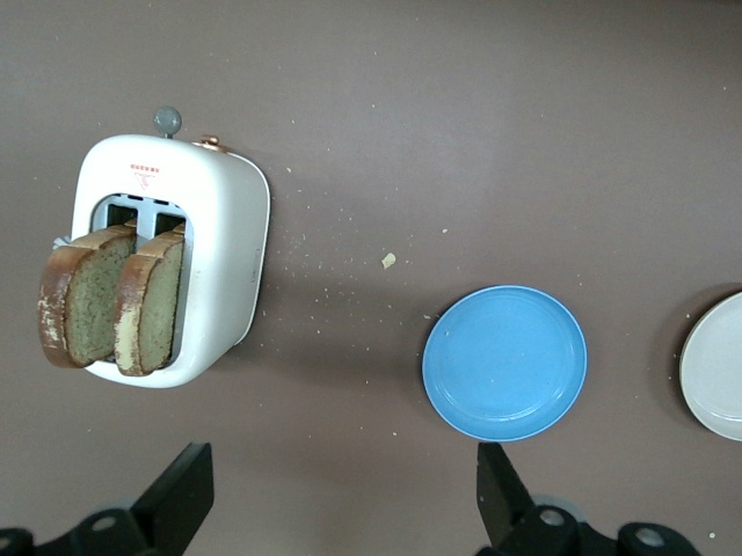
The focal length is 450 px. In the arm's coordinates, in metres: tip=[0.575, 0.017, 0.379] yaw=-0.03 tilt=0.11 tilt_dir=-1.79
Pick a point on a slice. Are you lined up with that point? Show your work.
Slice: at (75, 307)
Going straight down, the gripper lands at: (373, 271)
Gap right in the image ~ -0.212 m
Gap up in the image ~ 0.015 m, after correcting for the viewing angle (in raw pixels, the point is below the landing spot)
Image right, in the arm's axes = (cos(yaw), sin(yaw)) = (cos(-0.03), sin(-0.03)) = (1.000, -0.030)
Image up, in the arm's axes = (-sin(yaw), cos(yaw)) = (0.030, 1.000)
Move = gap right * image right + gap up * image up = -0.212 * (1.000, -0.030) + 0.015 * (0.030, 1.000) = (-0.212, 0.021) m
Target = tip + move = (0.575, 0.017) + (-0.212, 0.021) = (0.363, 0.038) m
Length of the move = sqrt((-0.212)**2 + 0.021**2) = 0.213 m
Lined up (within 0.02 m)? 0.213 >= 0.02, so no
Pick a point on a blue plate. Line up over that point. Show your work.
Blue plate: at (506, 352)
Going straight down, the gripper lands at: (373, 271)
Gap right in the image ~ 0.162 m
Gap up in the image ~ -0.103 m
Image right, in the arm's axes = (cos(yaw), sin(yaw)) = (cos(-0.03), sin(-0.03)) = (1.000, -0.030)
Image up, in the arm's axes = (-sin(yaw), cos(yaw)) = (0.030, 1.000)
Move = gap right * image right + gap up * image up = 0.162 * (1.000, -0.030) + (-0.103) * (0.030, 1.000) = (0.159, -0.108) m
Target = tip + move = (0.575, 0.017) + (0.159, -0.108) = (0.734, -0.091) m
Length of the move = sqrt(0.159**2 + (-0.108)**2) = 0.192 m
Lined up already (within 0.02 m)? 0.192 >= 0.02, so no
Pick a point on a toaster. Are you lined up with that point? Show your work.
Toaster: at (166, 182)
Going straight down, the gripper lands at: (373, 271)
Gap right in the image ~ -0.164 m
Gap up in the image ~ 0.104 m
Image right, in the arm's axes = (cos(yaw), sin(yaw)) = (cos(-0.03), sin(-0.03)) = (1.000, -0.030)
Image up, in the arm's axes = (-sin(yaw), cos(yaw)) = (0.030, 1.000)
Move = gap right * image right + gap up * image up = -0.164 * (1.000, -0.030) + 0.104 * (0.030, 1.000) = (-0.161, 0.109) m
Target = tip + move = (0.575, 0.017) + (-0.161, 0.109) = (0.414, 0.126) m
Length of the move = sqrt((-0.161)**2 + 0.109**2) = 0.194 m
Lined up (within 0.02 m)? 0.194 >= 0.02, so no
